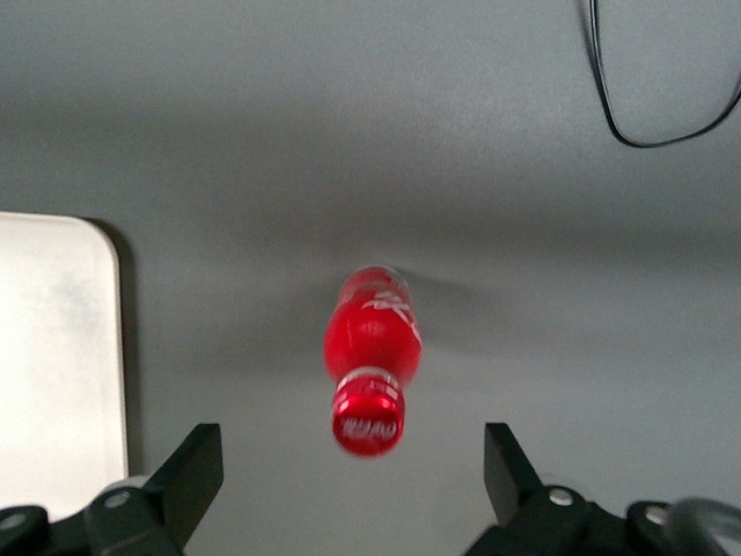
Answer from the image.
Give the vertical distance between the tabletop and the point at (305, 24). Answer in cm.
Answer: 0.0
